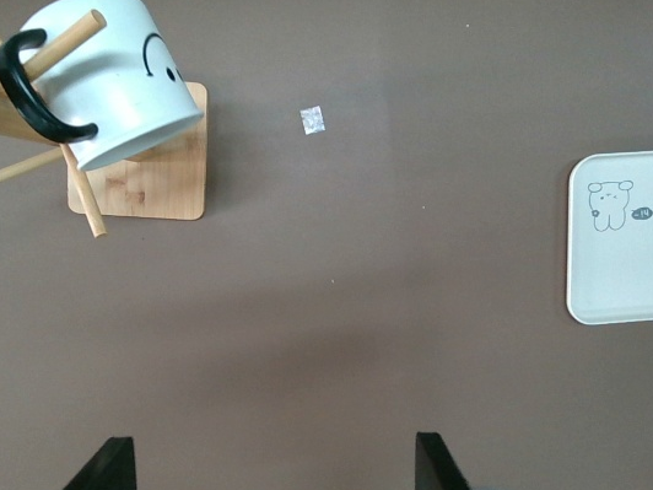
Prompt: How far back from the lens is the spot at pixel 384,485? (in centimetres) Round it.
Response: 64

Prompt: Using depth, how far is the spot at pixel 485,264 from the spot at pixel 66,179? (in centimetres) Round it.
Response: 53

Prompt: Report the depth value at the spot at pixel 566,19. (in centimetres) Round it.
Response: 59

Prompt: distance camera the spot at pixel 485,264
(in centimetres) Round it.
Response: 62

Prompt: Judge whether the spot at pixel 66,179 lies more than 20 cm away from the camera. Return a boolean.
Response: True

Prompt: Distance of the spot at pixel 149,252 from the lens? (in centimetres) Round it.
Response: 58

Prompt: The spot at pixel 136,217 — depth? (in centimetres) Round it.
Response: 57

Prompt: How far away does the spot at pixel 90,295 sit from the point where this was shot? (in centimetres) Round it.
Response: 58

